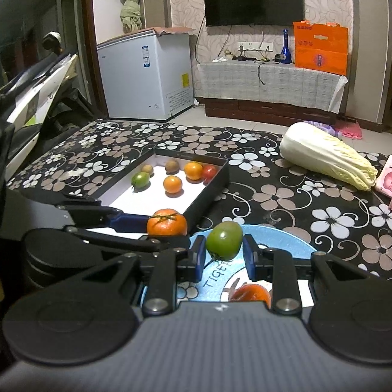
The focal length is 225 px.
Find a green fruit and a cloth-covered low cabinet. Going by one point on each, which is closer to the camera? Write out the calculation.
Green fruit: pixel (224, 240), depth ≈ 13.7 cm
Cloth-covered low cabinet: pixel (272, 87), depth ≈ 162.5 cm
Depths: 13.7 < 162.5
Closer: green fruit
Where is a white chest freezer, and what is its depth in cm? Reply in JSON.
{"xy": [145, 78], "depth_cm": 175.5}
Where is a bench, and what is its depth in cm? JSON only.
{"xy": [324, 238], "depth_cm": 29.3}
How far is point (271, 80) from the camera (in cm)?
158.9
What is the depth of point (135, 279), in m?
0.076
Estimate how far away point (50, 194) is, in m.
0.159
